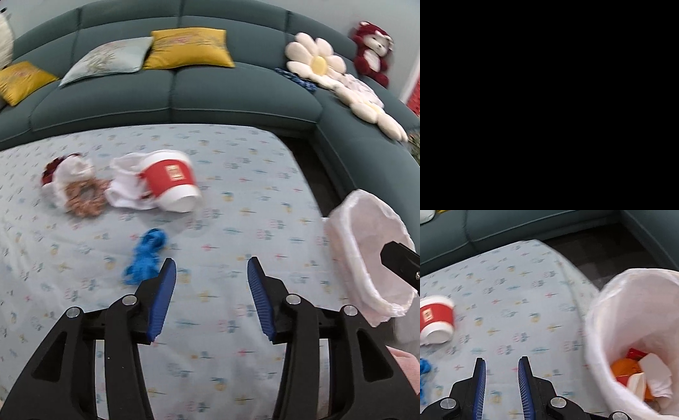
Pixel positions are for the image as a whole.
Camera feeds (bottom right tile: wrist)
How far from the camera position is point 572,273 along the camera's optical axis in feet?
1.543

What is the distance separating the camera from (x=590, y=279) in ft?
3.151

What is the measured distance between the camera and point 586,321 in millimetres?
260

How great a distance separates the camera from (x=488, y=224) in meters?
0.749

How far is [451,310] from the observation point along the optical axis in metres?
0.347

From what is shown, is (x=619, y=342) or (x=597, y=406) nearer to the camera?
(x=597, y=406)

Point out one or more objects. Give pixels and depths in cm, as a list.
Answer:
- white-lined trash bin (667,353): 40.4 cm

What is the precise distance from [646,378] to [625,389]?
0.214 m

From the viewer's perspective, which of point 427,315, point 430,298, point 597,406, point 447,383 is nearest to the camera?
point 597,406

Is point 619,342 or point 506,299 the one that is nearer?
point 506,299

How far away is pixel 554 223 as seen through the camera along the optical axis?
2.636 ft

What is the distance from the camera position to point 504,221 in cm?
75.1

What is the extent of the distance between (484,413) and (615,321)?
24.8cm

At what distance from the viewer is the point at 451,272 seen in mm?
440

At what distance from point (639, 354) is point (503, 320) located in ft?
1.052

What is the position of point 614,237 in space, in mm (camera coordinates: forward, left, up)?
(1103, -401, 443)

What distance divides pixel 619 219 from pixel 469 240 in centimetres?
70.5

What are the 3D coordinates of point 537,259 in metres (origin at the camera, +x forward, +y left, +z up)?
(0.406, 0.023, 0.113)
